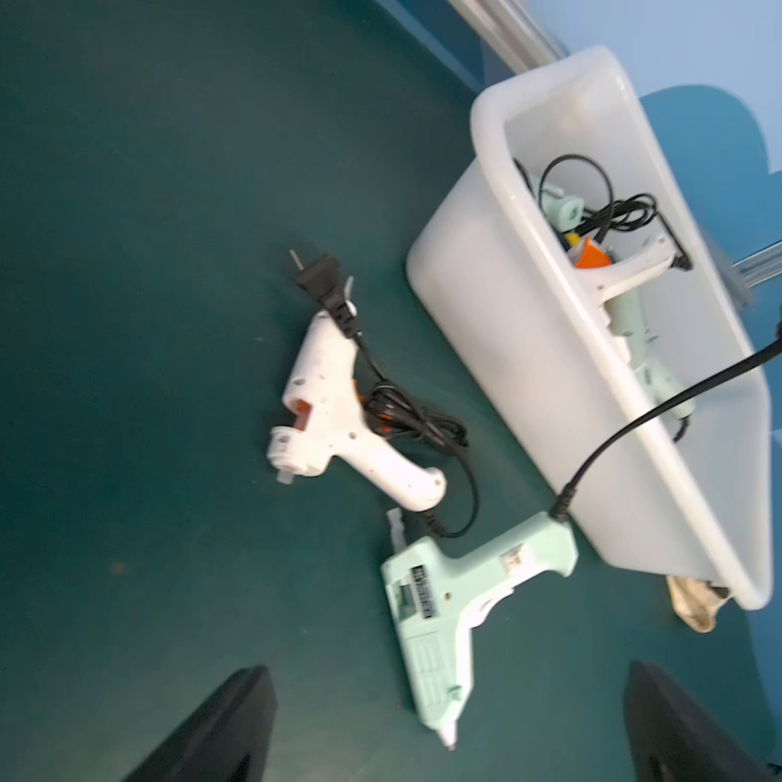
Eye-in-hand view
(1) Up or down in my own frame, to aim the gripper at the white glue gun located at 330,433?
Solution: down
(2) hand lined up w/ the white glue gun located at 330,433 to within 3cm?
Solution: no
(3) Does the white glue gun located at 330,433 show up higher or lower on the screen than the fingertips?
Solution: higher
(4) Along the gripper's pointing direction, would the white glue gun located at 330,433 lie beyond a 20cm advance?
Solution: no
